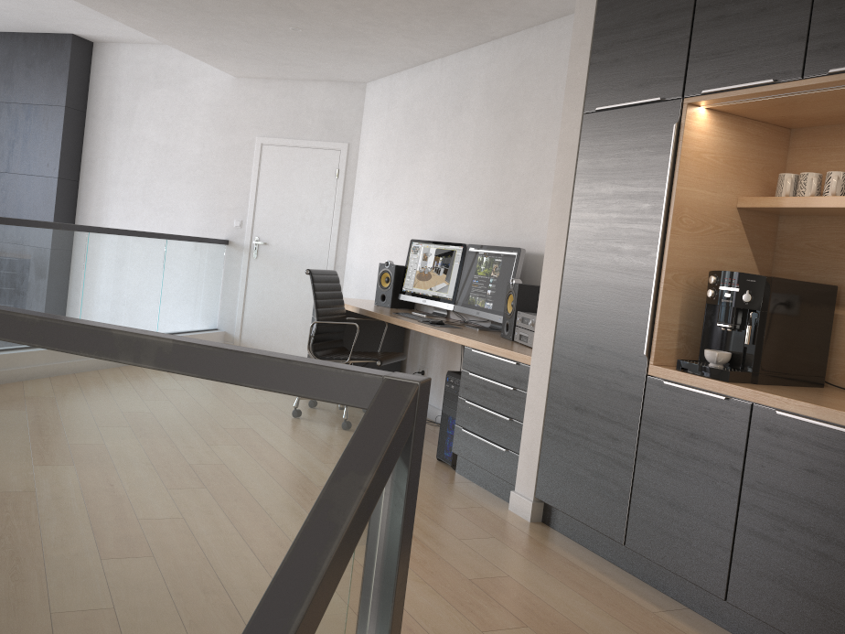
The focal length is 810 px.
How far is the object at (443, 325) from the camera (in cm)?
510.0
